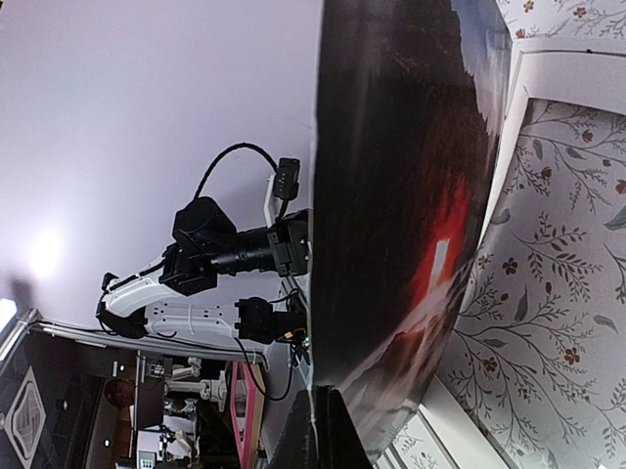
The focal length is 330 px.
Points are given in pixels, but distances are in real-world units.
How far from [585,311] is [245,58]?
776 mm

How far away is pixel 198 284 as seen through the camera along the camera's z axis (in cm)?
46.3

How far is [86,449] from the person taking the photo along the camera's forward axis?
3.453m

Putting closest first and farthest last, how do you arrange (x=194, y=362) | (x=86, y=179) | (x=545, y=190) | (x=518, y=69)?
(x=545, y=190), (x=518, y=69), (x=86, y=179), (x=194, y=362)

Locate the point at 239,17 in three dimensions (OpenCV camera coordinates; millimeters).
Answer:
(-176, -503, 653)

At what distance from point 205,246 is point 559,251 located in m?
0.394

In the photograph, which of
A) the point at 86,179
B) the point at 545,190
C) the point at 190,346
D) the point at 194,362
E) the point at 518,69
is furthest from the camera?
the point at 194,362

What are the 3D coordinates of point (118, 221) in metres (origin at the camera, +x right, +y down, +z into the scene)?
(-0.475, -0.028, 0.714)

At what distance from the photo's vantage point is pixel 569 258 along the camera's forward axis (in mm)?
217

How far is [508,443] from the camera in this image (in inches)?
8.72

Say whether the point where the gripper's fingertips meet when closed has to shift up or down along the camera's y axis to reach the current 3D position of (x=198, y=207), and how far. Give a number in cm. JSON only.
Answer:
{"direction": "up", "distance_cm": 8.4}

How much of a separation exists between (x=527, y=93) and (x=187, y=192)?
0.707m

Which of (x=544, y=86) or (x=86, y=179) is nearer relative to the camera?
(x=544, y=86)

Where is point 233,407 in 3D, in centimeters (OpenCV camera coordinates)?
(-32.5, 70.0, 118.1)

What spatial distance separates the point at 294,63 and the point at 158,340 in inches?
32.46

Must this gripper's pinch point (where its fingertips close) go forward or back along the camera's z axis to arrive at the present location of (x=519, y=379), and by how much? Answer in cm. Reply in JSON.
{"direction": "forward", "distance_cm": 14.1}

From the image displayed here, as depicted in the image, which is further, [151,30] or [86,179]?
[86,179]

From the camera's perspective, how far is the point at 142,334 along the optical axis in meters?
0.592

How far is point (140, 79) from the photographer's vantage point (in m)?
0.628

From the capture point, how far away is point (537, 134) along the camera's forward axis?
0.259 meters

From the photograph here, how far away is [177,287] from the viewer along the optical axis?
0.466 meters

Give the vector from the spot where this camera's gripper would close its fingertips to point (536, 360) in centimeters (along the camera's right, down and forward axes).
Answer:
(18.6, 5.5, 13.1)

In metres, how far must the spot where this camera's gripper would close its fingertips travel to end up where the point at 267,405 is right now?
0.900

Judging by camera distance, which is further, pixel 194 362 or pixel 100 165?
pixel 194 362

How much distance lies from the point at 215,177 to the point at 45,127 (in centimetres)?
45.3

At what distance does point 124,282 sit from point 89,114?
1.355ft

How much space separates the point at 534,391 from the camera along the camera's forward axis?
0.216m
